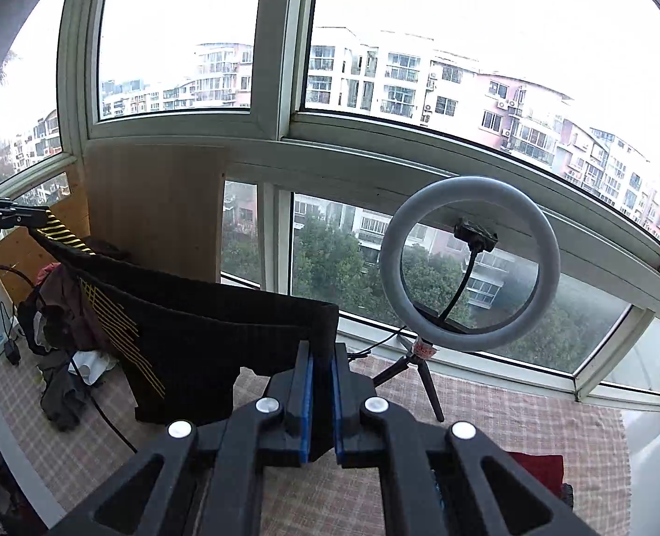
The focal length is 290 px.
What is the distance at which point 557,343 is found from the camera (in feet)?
1.720

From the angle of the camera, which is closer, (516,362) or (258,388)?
(258,388)

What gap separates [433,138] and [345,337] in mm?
452

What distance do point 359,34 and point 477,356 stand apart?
0.715 m

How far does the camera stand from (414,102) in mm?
391

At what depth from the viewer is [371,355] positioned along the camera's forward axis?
0.599m

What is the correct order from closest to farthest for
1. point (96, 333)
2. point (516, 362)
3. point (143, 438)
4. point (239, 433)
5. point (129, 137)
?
point (239, 433) → point (143, 438) → point (96, 333) → point (129, 137) → point (516, 362)

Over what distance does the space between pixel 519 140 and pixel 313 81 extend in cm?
36.3

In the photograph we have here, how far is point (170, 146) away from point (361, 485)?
69.5 cm

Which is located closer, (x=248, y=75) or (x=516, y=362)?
(x=248, y=75)

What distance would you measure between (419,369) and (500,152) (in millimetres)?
391

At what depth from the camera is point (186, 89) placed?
1.434 ft

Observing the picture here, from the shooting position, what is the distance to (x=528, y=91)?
313mm

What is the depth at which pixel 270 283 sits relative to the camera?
614 mm

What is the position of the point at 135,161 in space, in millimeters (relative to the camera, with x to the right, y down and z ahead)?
(-421, -235, 484)

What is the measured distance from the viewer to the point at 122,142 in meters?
0.502

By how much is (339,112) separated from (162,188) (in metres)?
0.372

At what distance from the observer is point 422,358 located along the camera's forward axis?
0.427m

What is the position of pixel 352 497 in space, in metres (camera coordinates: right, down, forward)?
(0.038, 0.366, 0.344)

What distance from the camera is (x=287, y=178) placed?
45.1 centimetres

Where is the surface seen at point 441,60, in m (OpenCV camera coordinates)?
(0.179, -0.331, 0.338)

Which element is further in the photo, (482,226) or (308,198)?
(308,198)

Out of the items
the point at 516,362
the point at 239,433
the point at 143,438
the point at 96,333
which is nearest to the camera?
the point at 239,433
